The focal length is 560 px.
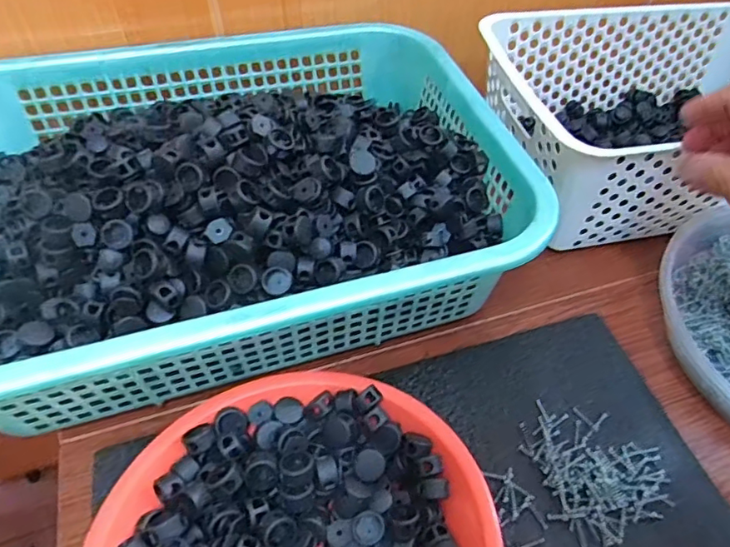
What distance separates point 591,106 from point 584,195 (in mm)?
209

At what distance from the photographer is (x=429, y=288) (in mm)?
336

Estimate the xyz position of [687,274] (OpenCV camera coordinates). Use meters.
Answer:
(0.254, 0.001, 0.411)

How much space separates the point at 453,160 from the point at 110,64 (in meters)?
0.28

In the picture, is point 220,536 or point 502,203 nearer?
point 220,536

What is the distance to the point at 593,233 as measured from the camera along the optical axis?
1.393 ft

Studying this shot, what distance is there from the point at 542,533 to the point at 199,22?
45.7 centimetres

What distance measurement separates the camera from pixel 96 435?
34.4cm

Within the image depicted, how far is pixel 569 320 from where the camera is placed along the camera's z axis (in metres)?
0.39

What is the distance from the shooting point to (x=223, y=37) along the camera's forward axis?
1.575 feet

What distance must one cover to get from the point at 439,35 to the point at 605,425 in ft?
1.30

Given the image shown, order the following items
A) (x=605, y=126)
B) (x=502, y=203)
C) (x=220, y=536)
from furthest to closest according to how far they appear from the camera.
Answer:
1. (x=605, y=126)
2. (x=502, y=203)
3. (x=220, y=536)

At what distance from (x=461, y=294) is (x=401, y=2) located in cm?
30.8

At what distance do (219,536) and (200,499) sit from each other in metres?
0.02

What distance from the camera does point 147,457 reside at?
0.31m

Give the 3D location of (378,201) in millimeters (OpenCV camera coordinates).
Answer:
(10, -44, 348)

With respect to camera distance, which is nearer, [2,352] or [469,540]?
[469,540]

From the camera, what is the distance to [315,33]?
1.587 feet

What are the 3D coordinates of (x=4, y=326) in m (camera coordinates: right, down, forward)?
(-0.208, 0.031, 0.351)

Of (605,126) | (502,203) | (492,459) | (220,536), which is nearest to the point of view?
(220,536)

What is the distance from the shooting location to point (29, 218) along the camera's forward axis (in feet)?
1.17

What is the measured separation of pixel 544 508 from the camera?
0.987ft

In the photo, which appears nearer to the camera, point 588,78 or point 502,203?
point 502,203
